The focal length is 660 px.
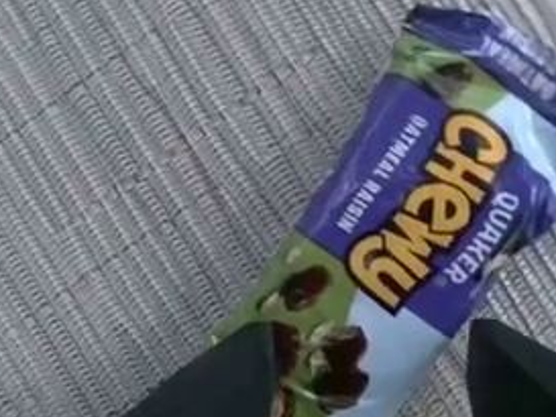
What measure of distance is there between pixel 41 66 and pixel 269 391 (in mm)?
77

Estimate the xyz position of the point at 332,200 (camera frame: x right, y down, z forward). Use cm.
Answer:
(0.9, -0.1, 10.5)

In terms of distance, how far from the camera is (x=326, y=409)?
10.3cm

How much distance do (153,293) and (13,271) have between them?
2.8 centimetres

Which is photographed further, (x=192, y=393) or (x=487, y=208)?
(x=487, y=208)

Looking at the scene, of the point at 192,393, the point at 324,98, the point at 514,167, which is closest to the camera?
the point at 192,393

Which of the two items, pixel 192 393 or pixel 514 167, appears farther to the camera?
pixel 514 167

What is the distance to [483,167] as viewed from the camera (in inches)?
3.95

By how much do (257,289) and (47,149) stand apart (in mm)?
52

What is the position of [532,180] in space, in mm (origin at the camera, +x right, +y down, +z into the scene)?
(39, -4, 100)

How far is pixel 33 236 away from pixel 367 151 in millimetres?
68

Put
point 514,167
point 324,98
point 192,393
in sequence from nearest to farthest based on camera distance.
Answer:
point 192,393 → point 514,167 → point 324,98

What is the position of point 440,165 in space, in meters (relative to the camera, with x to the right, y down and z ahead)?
(0.025, -0.007, 0.101)

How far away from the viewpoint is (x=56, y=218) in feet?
0.422

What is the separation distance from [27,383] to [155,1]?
7.8 centimetres

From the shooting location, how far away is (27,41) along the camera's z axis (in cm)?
13.1

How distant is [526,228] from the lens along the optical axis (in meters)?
0.100

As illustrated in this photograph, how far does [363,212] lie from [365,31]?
0.127 feet

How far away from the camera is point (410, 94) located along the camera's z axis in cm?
10.3

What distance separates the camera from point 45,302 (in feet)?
0.421

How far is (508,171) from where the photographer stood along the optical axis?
0.328 feet

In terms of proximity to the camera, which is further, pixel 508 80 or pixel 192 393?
pixel 508 80

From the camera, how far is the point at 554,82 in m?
0.100
